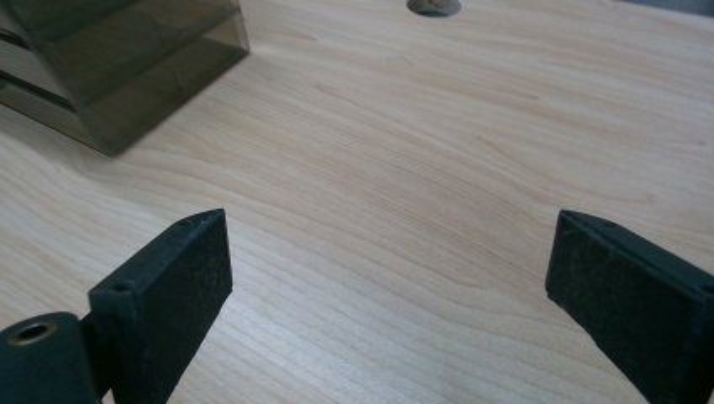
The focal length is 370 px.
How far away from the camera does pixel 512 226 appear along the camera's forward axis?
0.18m

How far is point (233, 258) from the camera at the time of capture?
17.6 centimetres

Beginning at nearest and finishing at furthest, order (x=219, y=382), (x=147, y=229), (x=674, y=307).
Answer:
(x=674, y=307) → (x=219, y=382) → (x=147, y=229)

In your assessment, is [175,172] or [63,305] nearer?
[63,305]

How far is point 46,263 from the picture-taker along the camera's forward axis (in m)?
0.17

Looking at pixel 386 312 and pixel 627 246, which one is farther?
pixel 386 312

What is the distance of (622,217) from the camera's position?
187mm

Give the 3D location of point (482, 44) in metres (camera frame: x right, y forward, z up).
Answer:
(0.101, 0.290, 0.127)

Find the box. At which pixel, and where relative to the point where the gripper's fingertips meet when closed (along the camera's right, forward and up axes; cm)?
(117,68), offset (-14.0, 8.6, 8.2)

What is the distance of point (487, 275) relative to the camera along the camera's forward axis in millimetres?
169

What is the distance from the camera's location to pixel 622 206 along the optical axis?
0.19 m

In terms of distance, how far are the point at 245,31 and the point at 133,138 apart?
4.52 inches

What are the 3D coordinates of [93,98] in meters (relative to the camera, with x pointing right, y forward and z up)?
(-0.139, 0.193, 0.056)

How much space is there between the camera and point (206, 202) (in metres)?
0.20

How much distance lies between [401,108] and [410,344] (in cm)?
15.2

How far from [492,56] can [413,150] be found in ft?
0.41

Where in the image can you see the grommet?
(433,5)

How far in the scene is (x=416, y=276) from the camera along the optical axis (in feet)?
0.55

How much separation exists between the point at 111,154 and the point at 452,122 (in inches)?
8.20
